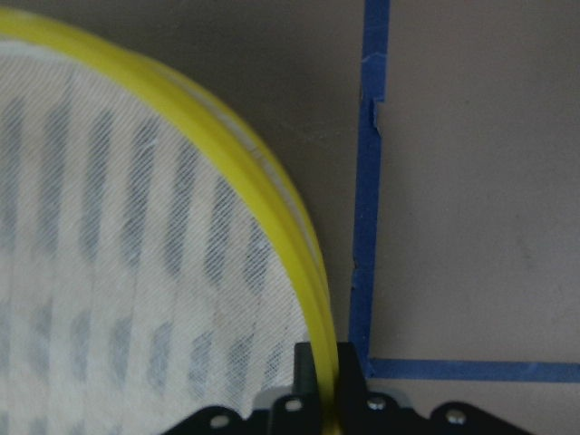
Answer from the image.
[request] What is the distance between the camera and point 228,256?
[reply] 6.5 inches.
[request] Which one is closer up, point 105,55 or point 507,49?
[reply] Point 105,55.
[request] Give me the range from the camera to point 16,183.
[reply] 6.4 inches.
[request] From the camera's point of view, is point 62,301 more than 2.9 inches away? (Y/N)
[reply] Y.
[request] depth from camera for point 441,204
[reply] 7.1 inches.
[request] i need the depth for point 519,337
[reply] 7.6 inches.
